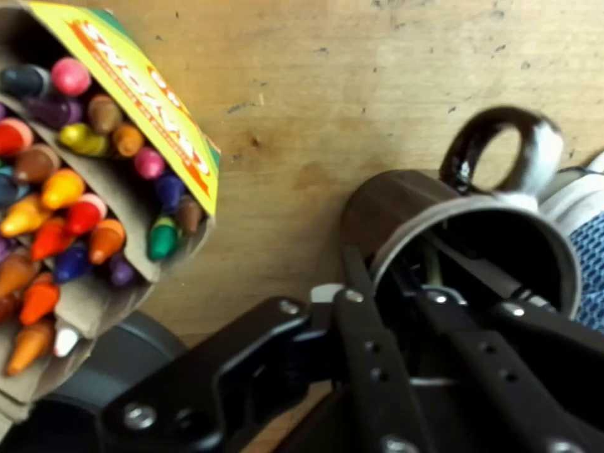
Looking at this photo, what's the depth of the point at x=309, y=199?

23.1 centimeters

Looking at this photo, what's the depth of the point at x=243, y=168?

21.9 centimeters

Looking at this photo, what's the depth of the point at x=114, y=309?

12.7 centimeters

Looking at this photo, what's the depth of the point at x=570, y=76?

22.7 centimeters

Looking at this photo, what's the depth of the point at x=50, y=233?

11.3 centimeters

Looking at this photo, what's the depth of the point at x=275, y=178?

22.4 centimeters

